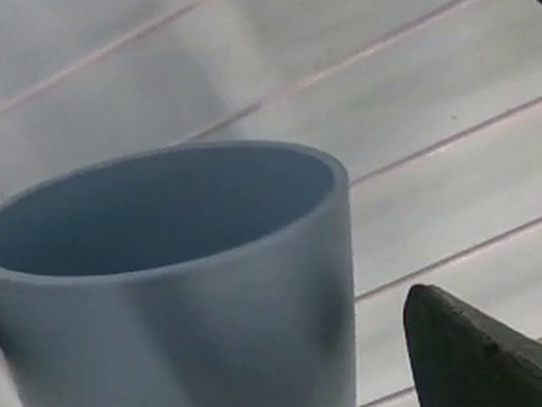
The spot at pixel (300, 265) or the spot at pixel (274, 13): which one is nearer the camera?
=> The spot at pixel (300, 265).
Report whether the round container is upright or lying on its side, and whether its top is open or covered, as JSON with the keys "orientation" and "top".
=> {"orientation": "upright", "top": "open"}
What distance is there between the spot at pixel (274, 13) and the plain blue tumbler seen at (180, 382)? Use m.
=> 0.111 m.
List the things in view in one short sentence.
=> A blue-grey cup, a pale surface with parallel lines, and part of a dark object at the right edge are in view.
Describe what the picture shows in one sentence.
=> A close-up view shows a plain blue-grey cup with an open top against a pale, lined surface, with a dark pointed object poking in at the lower right.
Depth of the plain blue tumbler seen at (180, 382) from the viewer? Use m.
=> 0.115 m.
